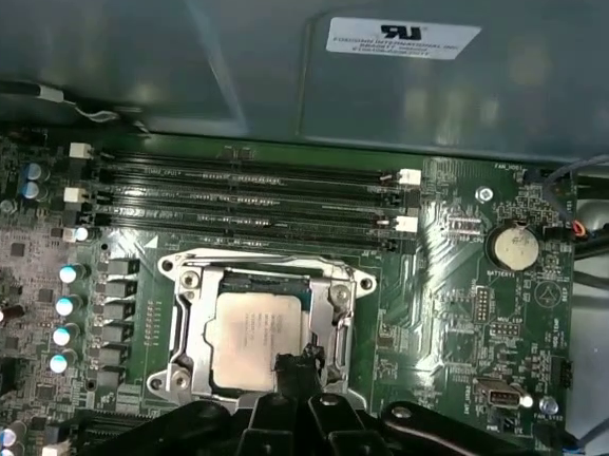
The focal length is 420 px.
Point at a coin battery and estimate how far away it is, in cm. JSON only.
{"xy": [513, 247], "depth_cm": 19.0}
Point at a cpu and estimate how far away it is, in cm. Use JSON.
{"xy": [249, 337], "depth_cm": 19.0}
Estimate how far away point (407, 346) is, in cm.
19.5
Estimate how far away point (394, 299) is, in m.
0.197
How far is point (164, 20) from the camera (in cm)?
9.5
